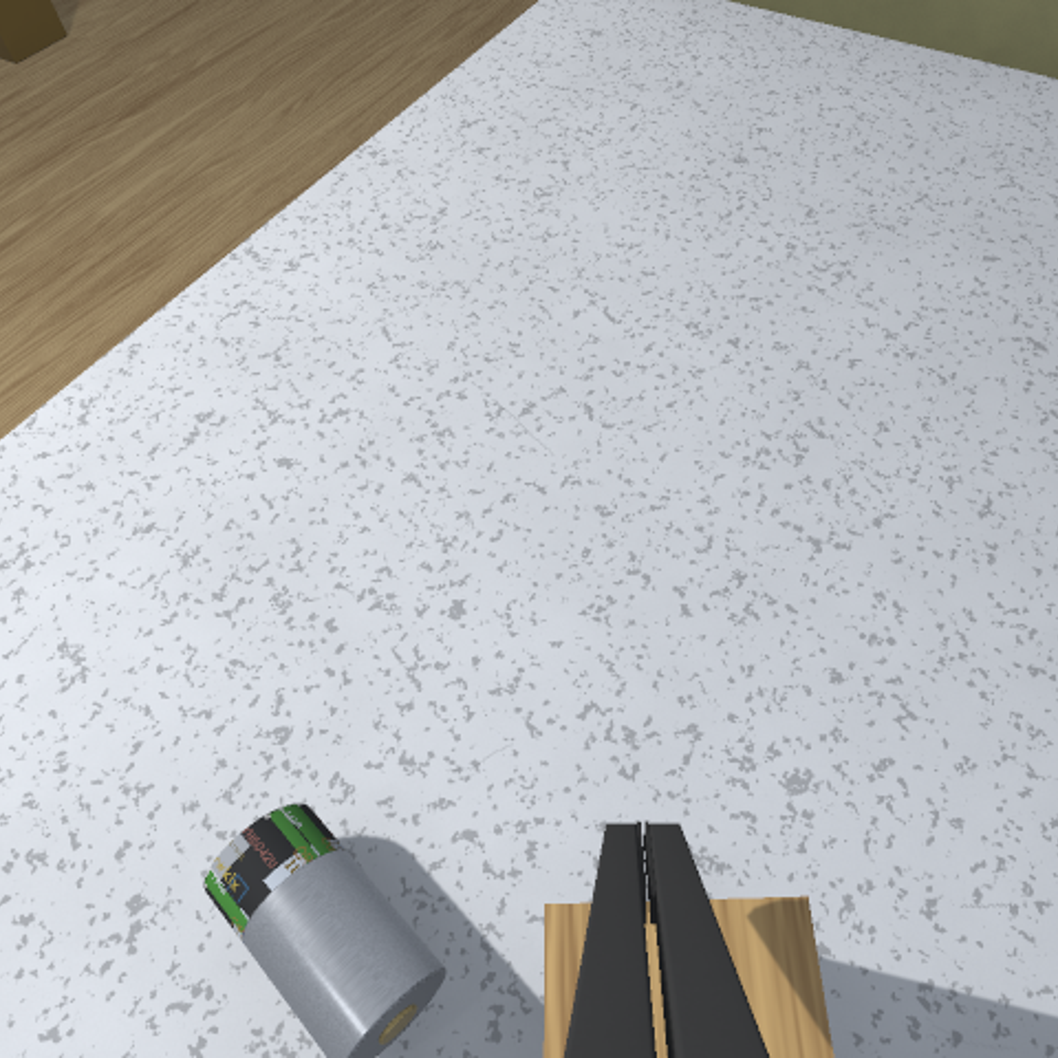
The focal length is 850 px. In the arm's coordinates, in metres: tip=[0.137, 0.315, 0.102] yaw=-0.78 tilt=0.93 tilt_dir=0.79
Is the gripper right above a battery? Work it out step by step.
Battery: at (322, 933)
Going straight down, the gripper lands at: (627, 917)
Offset right in the image ≈ -0.077 m
Offset up in the image ≈ -0.010 m
Image right, in the arm's axes = (cos(yaw), sin(yaw)) = (cos(-0.78), sin(-0.78)) = (0.711, -0.703)
Image up, in the arm's axes = (-sin(yaw), cos(yaw)) = (0.703, 0.711)
Move = offset right · image right + offset up · image up = -0.077 · (0.711, -0.703) + (-0.010) · (0.703, 0.711) = (-0.062, 0.047) m
Goal = tip + move = (0.137, 0.315) + (-0.062, 0.047) = (0.075, 0.362) m
Distance to move = √((-0.062)² + 0.047²) = 0.078 m
Lined up (within 0.02 m)? 0.078 ≥ 0.02, so no
